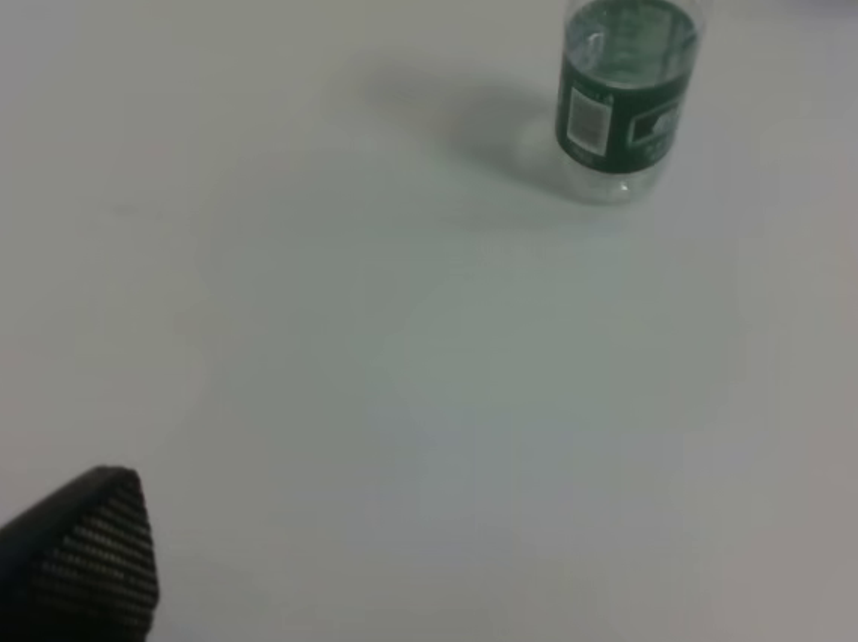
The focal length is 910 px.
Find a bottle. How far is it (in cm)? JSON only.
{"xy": [640, 2], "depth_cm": 36.5}
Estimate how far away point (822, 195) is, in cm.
44.4
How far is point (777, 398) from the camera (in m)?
0.378
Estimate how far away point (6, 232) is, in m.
0.424
